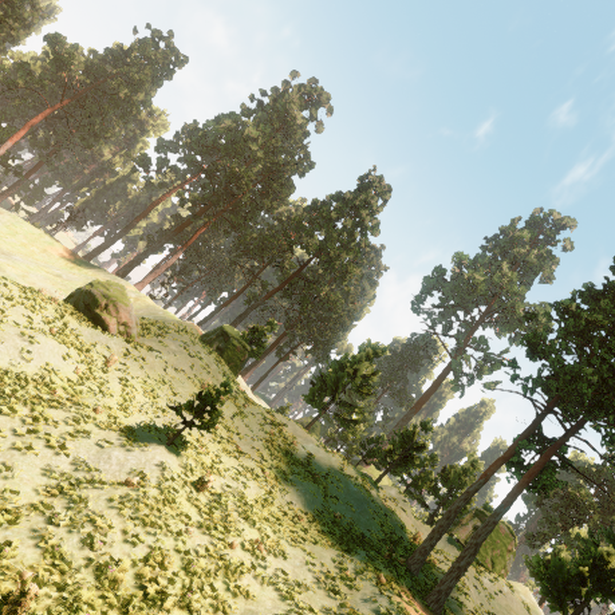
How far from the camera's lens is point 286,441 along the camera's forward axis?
27.1 m

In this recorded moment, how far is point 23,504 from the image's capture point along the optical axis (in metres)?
12.6

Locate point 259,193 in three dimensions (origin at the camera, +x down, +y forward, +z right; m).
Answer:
(-16.02, 63.24, -6.59)

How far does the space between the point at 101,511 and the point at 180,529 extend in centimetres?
253

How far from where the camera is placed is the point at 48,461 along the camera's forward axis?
1470 cm

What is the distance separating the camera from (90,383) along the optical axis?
2063cm

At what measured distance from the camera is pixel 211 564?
1321 cm

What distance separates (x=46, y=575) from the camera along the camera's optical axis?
10385 mm

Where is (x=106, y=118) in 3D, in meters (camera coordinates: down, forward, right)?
(-28.54, 70.45, -30.32)

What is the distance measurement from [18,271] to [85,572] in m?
35.5

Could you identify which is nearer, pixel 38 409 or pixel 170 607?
pixel 170 607

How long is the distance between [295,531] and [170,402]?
10031mm

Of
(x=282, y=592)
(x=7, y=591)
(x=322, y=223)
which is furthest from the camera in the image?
(x=322, y=223)

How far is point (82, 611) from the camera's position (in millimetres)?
9601

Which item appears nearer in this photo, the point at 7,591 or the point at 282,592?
the point at 7,591

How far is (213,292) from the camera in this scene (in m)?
73.6

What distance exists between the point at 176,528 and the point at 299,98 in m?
64.7

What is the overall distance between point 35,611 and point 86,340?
16431mm

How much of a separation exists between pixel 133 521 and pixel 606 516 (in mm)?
58157

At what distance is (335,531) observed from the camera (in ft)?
66.7

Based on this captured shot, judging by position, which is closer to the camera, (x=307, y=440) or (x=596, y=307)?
(x=596, y=307)

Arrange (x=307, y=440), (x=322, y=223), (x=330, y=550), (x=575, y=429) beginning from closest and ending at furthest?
(x=330, y=550) → (x=575, y=429) → (x=307, y=440) → (x=322, y=223)

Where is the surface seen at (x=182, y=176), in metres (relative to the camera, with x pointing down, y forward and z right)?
(-22.09, 76.91, -20.88)
